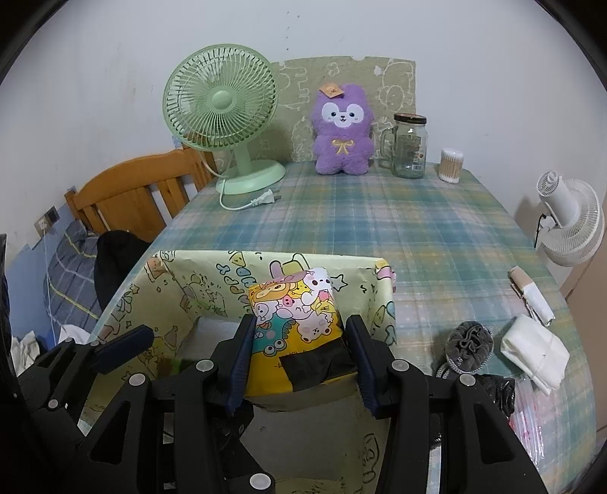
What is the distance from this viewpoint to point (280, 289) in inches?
4.85

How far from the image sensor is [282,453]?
0.433ft

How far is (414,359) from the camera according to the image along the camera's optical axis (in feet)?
0.595

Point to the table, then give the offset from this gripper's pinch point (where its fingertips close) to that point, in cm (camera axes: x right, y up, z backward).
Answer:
[417,235], offset (16.6, 7.4, -17.7)

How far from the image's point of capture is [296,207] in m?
0.401

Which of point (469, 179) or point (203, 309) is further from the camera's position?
point (469, 179)

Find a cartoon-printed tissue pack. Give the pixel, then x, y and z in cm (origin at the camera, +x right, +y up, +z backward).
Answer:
(294, 323), at (-0.3, -2.9, -10.7)

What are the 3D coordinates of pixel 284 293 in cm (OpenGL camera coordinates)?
(-0.9, -1.7, -12.1)

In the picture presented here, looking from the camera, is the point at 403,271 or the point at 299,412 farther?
the point at 403,271

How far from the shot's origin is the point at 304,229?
0.348 m

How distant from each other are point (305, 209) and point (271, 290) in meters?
0.289

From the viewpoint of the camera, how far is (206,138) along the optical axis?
36.1 cm

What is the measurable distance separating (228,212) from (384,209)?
0.283m

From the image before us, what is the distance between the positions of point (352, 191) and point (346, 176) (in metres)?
0.073

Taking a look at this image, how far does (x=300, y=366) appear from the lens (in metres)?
0.090

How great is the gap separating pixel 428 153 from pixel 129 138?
92.2cm

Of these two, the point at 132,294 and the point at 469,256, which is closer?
the point at 132,294

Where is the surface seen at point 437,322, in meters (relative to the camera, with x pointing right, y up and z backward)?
(0.138, -0.062, -0.204)

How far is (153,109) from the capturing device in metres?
0.483
